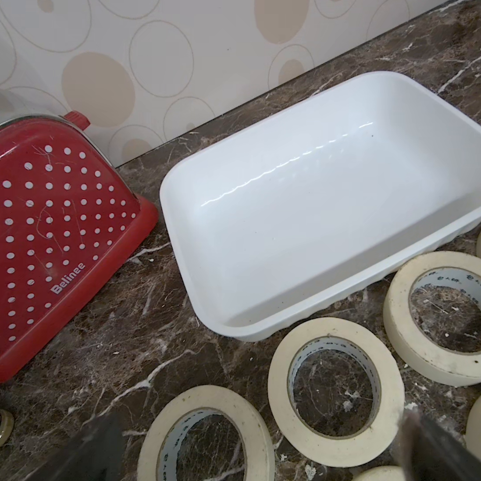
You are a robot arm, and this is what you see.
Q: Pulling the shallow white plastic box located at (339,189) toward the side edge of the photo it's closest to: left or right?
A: right
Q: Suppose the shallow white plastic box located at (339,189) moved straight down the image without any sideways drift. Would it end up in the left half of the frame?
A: no
